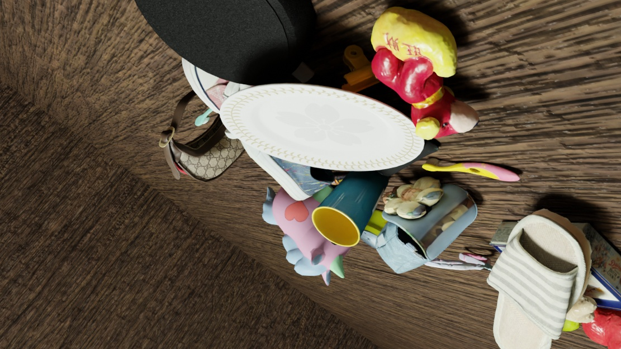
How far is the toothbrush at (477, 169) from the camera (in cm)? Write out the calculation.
Edges: (422, 164), (520, 178)
Real size across the line of sight ≈ 12.0 cm
Apparent size = √((520 - 422)² + (178 - 164)²) = 99 px
Focal length ≈ 510 px
Depth = focal length · real size / apparent size = 510 · 12.0 / 99 = 61.8 cm
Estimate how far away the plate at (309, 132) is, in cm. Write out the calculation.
Edges: (219, 111), (423, 144)
Real size across the line of sight ≈ 24.9 cm
Apparent size = √((423 - 219)² + (144 - 111)²) = 207 px
Depth = focal length · real size / apparent size = 510 · 24.9 / 207 = 61.3 cm
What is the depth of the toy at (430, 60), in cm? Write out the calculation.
Edges: (398, 7), (437, 138)
Real size across the line of sight ≈ 12.8 cm
Apparent size = √((437 - 398)² + (138 - 7)²) = 137 px
Depth = focal length · real size / apparent size = 510 · 12.8 / 137 = 47.6 cm
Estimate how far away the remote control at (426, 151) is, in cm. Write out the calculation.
Edges: (379, 173), (438, 142)
Real size across the line of sight ≈ 8.9 cm
Apparent size = √((438 - 379)² + (173 - 142)²) = 67 px
Depth = focal length · real size / apparent size = 510 · 8.9 / 67 = 67.7 cm
